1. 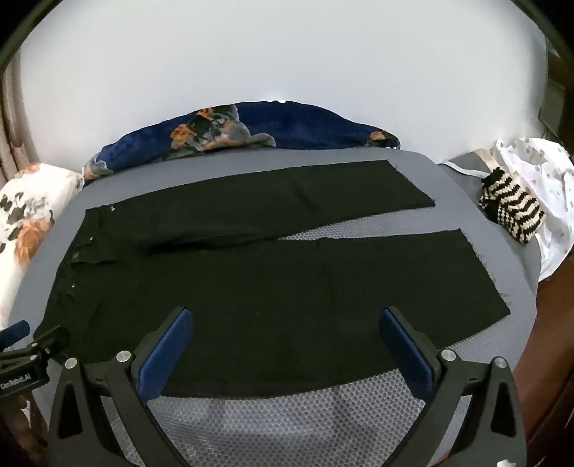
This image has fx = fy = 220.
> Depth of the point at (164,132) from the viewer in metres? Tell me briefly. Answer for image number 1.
Roughly 0.483 meters from the viewpoint.
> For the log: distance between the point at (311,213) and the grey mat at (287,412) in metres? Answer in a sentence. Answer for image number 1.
It comes to 0.279 meters.
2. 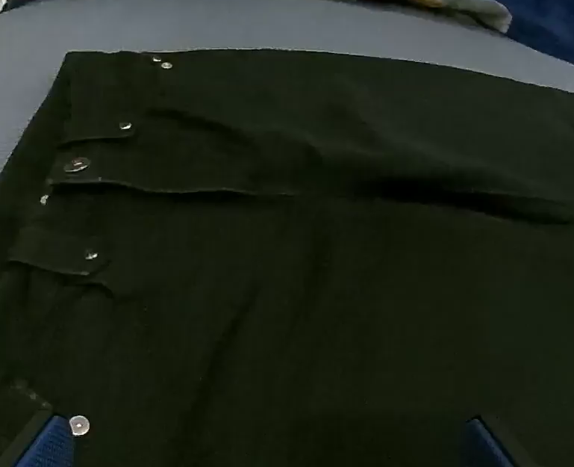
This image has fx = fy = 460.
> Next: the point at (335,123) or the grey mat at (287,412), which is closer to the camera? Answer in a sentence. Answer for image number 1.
That would be the grey mat at (287,412).
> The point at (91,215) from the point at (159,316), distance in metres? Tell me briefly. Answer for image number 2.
Straight line: 0.092 meters.
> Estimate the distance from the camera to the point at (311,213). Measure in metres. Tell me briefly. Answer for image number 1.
Approximately 0.347 meters.
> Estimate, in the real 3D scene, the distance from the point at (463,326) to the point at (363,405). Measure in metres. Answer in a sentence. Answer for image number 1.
I get 0.165 meters.
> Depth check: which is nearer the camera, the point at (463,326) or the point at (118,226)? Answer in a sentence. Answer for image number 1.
The point at (463,326) sits closer.
